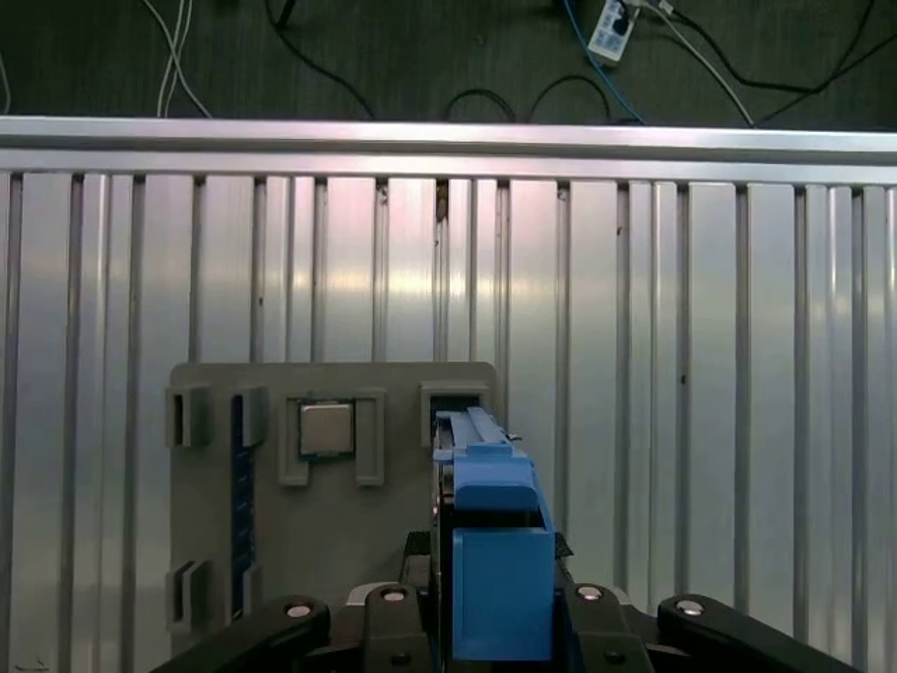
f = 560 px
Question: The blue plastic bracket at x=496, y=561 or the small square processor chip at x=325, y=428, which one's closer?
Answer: The blue plastic bracket is the nearer one.

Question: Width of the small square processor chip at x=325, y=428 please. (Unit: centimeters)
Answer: It measures about 3 cm.

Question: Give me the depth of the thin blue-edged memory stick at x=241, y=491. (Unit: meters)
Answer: Looks like 0.33 m.

